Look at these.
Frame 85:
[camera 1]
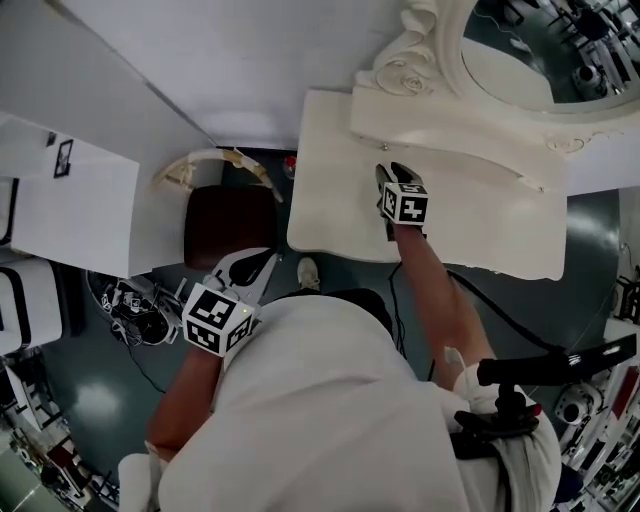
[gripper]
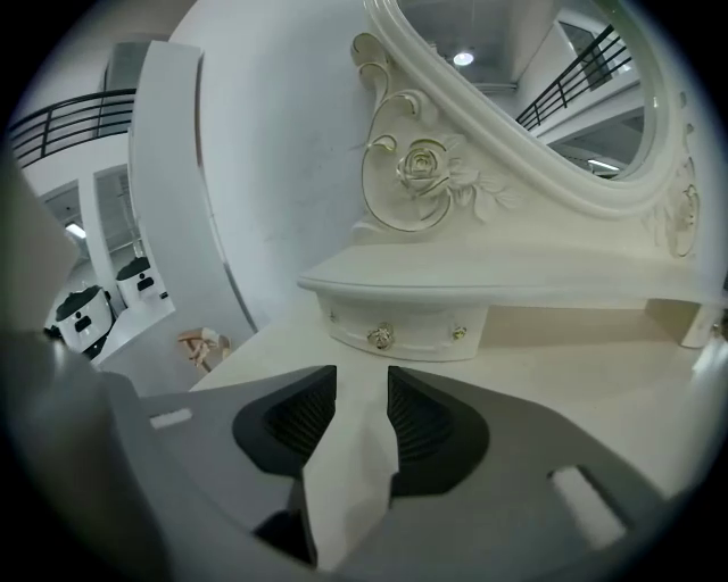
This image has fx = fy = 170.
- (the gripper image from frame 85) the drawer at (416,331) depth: 16.1 cm
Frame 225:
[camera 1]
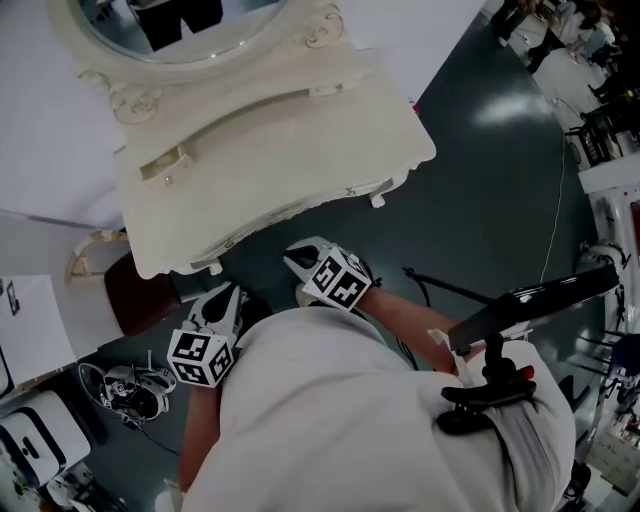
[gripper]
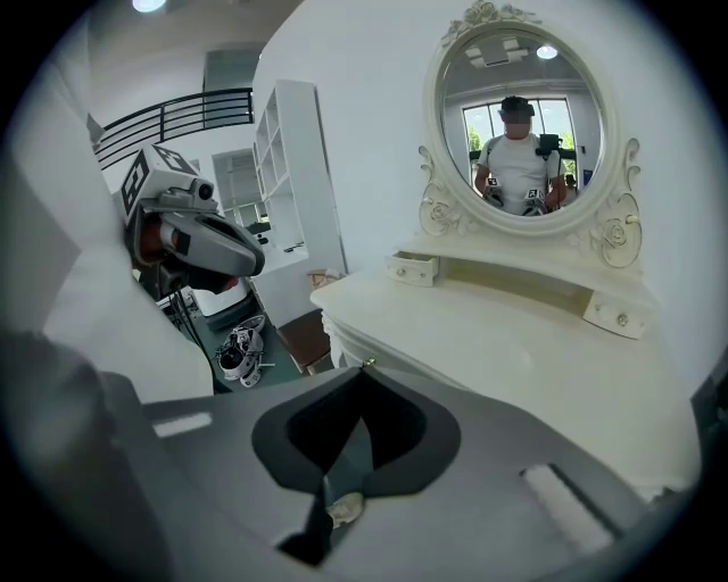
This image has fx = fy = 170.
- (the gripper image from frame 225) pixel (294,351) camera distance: 84.7 cm
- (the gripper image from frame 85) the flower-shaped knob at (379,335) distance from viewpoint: 17.5 cm
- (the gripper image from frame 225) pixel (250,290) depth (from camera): 226.5 cm
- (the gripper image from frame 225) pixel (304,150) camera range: 88.2 cm
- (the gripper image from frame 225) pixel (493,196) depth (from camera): 41.1 cm
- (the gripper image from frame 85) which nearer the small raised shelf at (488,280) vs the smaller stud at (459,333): The small raised shelf
